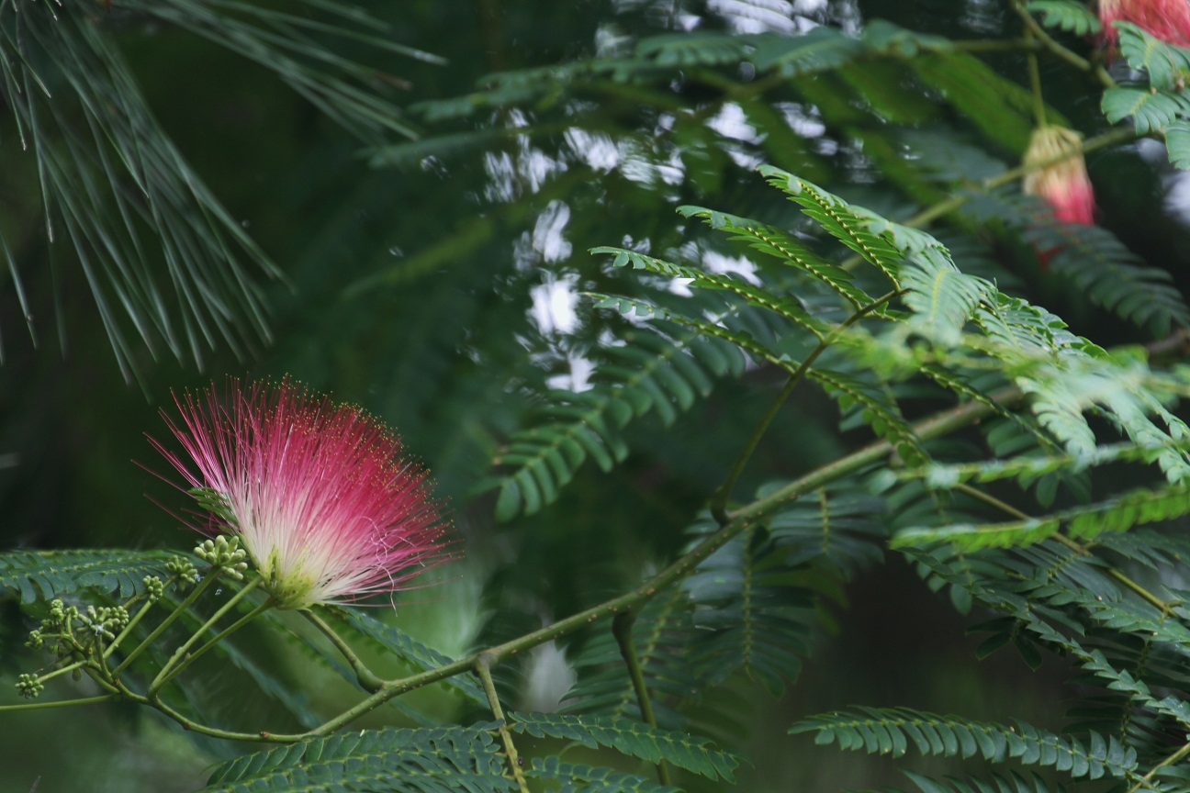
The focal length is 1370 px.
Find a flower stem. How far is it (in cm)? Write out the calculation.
Pixel: (679, 566)
Endpoints: (269, 739), (1019, 394)
Apparent size = √((1019 − 269)² + (739 − 394)²) = 826 px
Actual size ≈ 16.4 cm
Depth = focal length × actual size ÷ apparent size = 1370 × 16.4 ÷ 826 = 27.2 cm
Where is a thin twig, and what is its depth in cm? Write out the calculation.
Pixel: (637, 677)
Endpoints: (620, 612), (667, 784)
Apparent size = √((667 − 620)² + (784 − 612)²) = 178 px
Actual size ≈ 3.5 cm
Depth = focal length × actual size ÷ apparent size = 1370 × 3.5 ÷ 178 = 26.9 cm
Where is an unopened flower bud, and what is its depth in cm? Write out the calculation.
Pixel: (1060, 173)
Endpoints: (1046, 126), (1074, 221)
Apparent size = √((1074 − 1046)² + (221 − 126)²) = 99 px
Actual size ≈ 2.6 cm
Depth = focal length × actual size ÷ apparent size = 1370 × 2.6 ÷ 99 = 36.0 cm
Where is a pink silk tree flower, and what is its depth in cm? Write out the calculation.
Pixel: (308, 491)
Endpoints: (174, 398), (424, 567)
Apparent size = √((424 − 174)² + (567 − 398)²) = 302 px
Actual size ≈ 5.6 cm
Depth = focal length × actual size ÷ apparent size = 1370 × 5.6 ÷ 302 = 25.4 cm
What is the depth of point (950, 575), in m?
0.264
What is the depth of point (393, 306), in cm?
39.4
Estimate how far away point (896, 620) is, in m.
0.454
